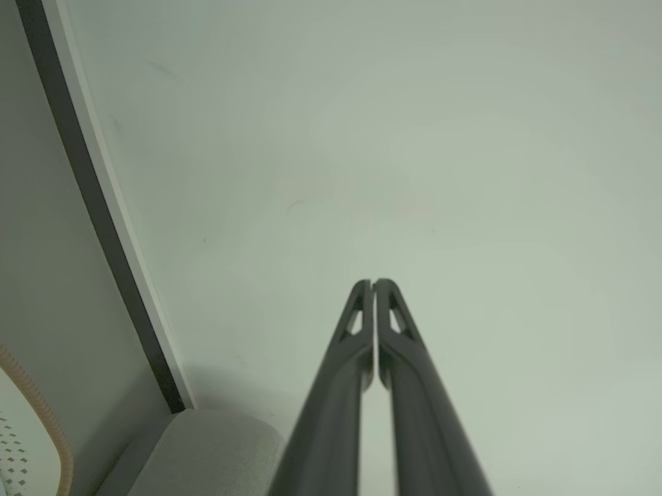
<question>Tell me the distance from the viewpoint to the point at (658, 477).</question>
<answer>82.4 cm</answer>
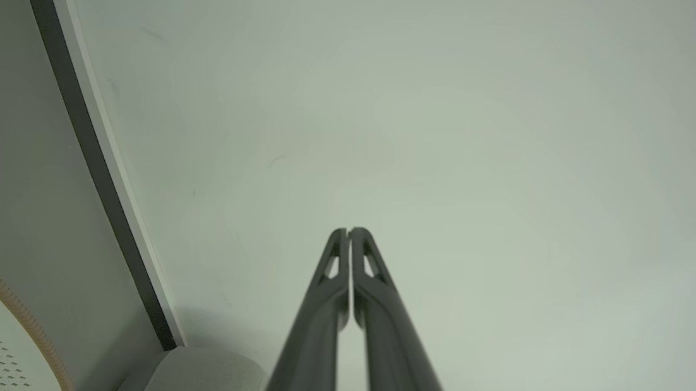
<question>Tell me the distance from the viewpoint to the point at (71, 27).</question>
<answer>47.7 cm</answer>
